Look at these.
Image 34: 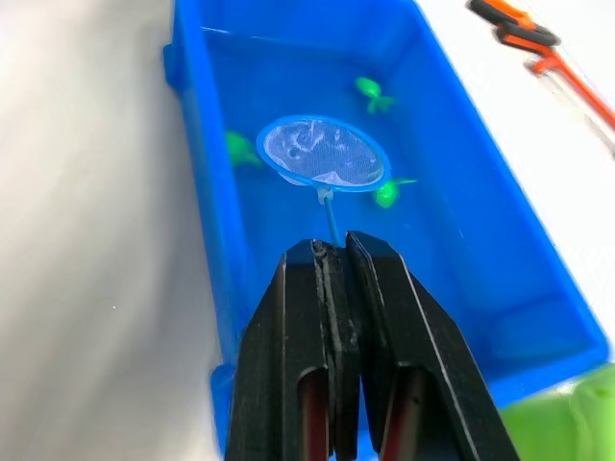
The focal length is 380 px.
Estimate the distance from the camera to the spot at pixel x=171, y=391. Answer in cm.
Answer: About 17.4 cm from the camera.
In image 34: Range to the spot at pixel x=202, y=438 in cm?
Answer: Somewhere near 16.7 cm.
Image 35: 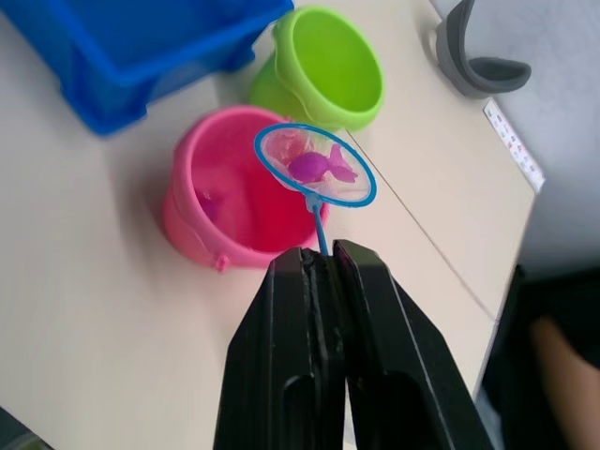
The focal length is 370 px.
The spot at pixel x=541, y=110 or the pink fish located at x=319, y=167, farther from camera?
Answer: That would be the spot at pixel x=541, y=110.
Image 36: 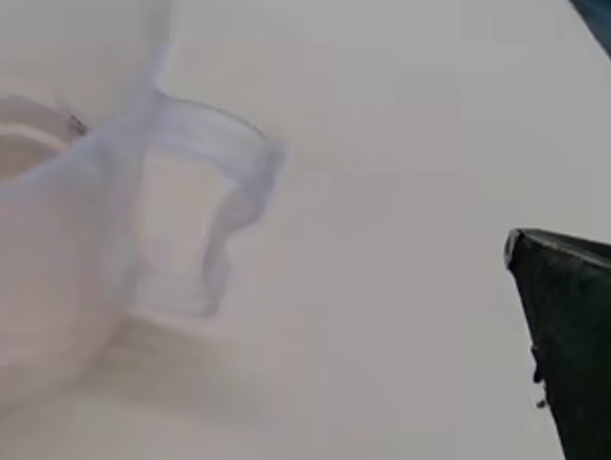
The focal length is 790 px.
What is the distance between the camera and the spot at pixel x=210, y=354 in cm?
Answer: It's roughly 17.9 cm from the lens.
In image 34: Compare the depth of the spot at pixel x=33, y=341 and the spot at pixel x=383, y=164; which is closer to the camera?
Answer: It's the spot at pixel x=33, y=341.
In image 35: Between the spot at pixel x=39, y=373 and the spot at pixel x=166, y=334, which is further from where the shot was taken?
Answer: That would be the spot at pixel x=166, y=334.
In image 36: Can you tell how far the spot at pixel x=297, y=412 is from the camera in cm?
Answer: It's roughly 17.5 cm from the lens.
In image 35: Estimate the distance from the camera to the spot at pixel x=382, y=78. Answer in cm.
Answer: Its depth is about 33.7 cm.
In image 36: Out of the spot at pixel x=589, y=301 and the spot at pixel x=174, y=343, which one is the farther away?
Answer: the spot at pixel x=174, y=343
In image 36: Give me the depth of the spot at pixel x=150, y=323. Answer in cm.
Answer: Depth: 18.0 cm.
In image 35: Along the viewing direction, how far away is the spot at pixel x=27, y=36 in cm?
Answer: It's about 25.4 cm away.
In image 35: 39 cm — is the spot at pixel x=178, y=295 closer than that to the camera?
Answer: Yep.
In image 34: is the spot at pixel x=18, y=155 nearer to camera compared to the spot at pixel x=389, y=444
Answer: Nope.
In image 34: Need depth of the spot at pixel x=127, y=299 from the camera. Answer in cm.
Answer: About 18.8 cm from the camera.
